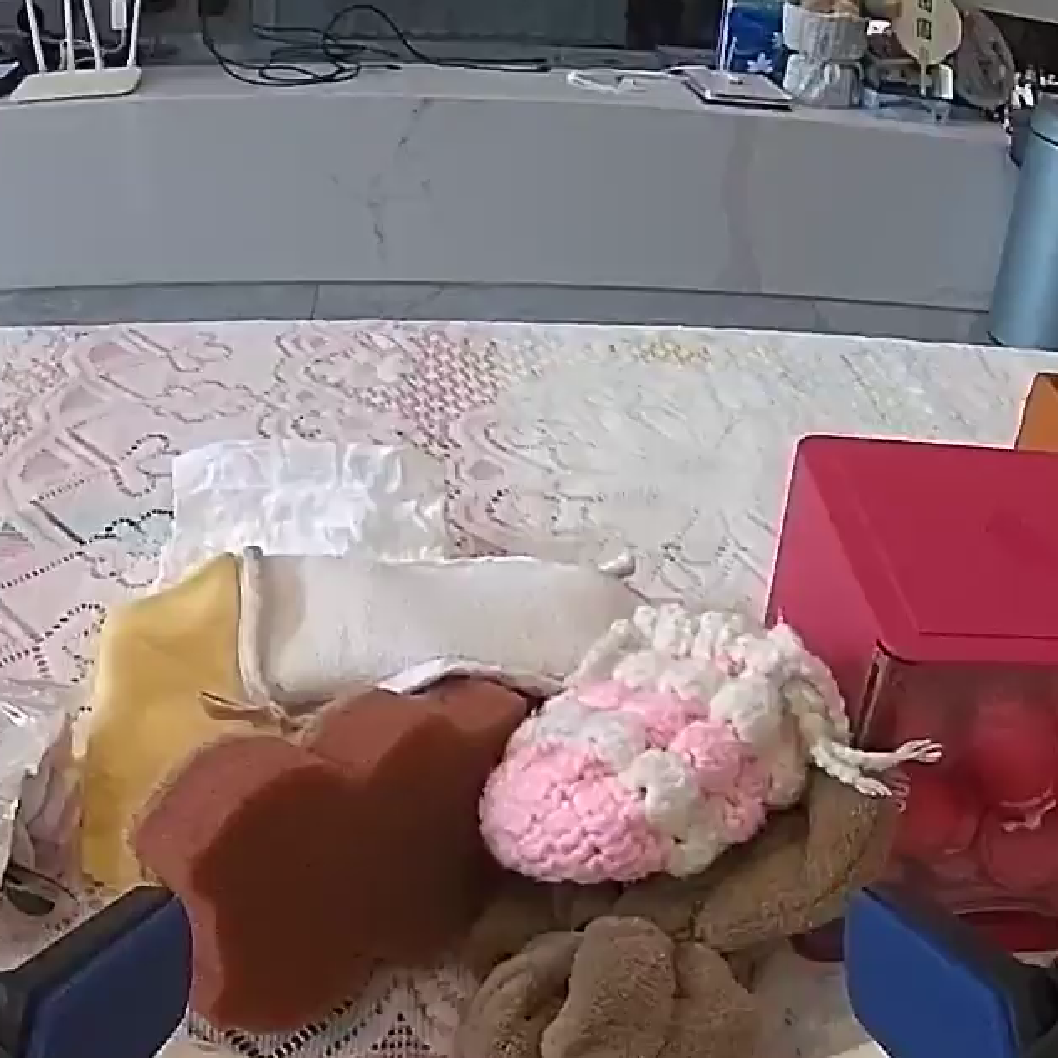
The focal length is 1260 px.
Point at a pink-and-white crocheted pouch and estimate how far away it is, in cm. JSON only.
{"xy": [645, 762], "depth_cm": 29.7}
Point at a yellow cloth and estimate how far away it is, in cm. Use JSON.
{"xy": [161, 693], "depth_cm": 40.1}
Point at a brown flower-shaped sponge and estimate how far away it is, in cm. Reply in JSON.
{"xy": [327, 844], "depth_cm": 30.6}
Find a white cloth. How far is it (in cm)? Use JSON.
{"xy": [429, 610], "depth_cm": 40.2}
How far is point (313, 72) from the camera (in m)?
1.80
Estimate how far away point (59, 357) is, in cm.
68.0
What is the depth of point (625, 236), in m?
1.85
